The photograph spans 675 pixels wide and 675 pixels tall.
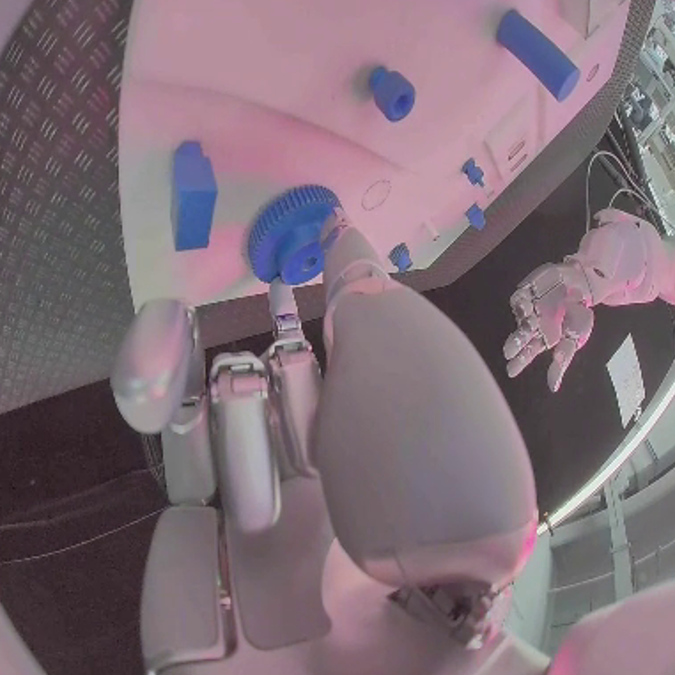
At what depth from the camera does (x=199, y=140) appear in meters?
0.065

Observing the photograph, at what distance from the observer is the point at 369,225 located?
17.7cm

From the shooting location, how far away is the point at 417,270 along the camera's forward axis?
0.359 meters

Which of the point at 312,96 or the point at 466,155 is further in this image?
the point at 466,155

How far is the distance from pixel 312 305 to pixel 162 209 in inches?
7.30

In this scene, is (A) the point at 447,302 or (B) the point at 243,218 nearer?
(B) the point at 243,218

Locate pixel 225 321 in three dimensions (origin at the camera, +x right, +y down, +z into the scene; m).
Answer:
(-0.091, -0.010, 0.184)

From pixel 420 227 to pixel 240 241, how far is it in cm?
18.6

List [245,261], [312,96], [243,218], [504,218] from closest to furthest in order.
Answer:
1. [312,96]
2. [243,218]
3. [245,261]
4. [504,218]

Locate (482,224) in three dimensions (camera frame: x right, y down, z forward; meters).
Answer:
(0.180, -0.113, 0.250)

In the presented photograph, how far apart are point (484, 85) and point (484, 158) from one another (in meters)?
0.104

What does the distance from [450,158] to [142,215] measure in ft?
0.645

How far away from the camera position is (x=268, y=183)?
0.099 meters

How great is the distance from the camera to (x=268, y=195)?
105 millimetres

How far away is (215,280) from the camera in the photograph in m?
0.134

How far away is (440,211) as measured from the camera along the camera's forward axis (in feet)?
0.732

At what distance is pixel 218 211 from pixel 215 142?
3.0 cm

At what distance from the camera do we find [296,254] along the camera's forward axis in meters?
0.116

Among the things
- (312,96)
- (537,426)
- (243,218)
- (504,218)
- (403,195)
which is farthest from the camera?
(537,426)

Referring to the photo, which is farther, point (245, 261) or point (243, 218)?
point (245, 261)

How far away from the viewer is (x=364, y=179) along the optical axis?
130 millimetres

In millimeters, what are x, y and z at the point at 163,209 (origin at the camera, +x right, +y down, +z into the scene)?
(-71, -41, 77)

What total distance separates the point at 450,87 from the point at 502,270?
958 millimetres
